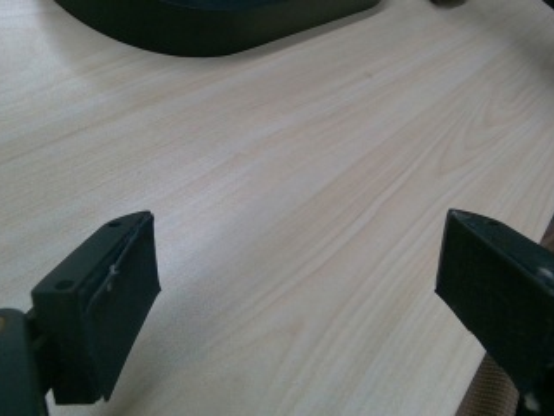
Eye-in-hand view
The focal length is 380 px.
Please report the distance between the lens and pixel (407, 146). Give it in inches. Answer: Around 9.3 inches.
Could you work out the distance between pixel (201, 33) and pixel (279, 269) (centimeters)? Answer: Straight line: 12.7 centimeters.
